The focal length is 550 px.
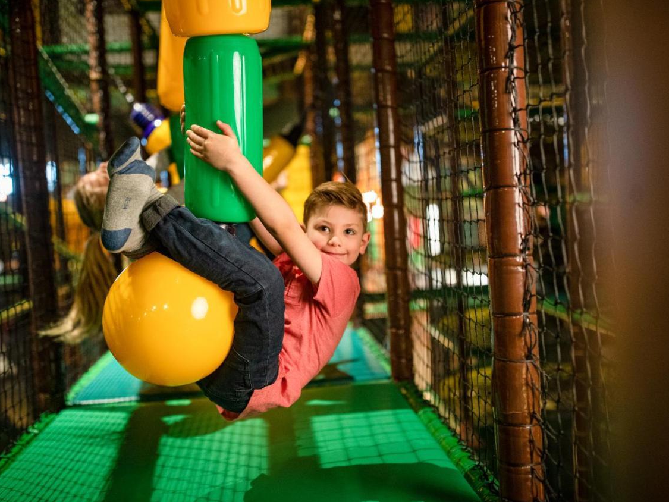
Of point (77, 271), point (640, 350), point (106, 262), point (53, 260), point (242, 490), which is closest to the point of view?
point (640, 350)

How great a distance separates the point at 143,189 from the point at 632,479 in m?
0.96

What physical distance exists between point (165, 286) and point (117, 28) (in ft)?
13.0

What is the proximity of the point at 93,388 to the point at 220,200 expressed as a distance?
1729 millimetres

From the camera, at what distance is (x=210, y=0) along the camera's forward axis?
3.61 feet

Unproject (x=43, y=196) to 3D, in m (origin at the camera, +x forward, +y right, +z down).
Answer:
(2.22, -1.18, -0.22)

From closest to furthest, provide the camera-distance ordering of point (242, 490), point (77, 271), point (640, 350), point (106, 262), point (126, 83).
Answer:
point (640, 350) → point (242, 490) → point (106, 262) → point (77, 271) → point (126, 83)

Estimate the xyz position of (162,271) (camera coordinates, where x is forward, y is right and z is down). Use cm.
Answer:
(114, -36, 4)

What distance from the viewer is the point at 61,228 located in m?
2.97

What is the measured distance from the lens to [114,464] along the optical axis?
169 centimetres

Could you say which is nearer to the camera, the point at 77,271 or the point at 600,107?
the point at 600,107

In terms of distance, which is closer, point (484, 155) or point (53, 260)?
point (484, 155)

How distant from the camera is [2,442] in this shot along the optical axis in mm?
3029

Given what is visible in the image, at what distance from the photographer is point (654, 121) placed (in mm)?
406

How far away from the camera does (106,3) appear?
3516mm

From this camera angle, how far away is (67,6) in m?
3.33

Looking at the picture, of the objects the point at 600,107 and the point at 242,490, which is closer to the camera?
the point at 242,490

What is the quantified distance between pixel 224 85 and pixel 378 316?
3.02 metres

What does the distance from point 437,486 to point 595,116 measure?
5.66 ft

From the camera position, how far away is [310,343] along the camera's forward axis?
142 centimetres

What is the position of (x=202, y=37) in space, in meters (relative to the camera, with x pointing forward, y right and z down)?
(1.14, -0.27, -0.44)

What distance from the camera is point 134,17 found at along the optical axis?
3418mm

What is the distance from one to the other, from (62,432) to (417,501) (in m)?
1.34
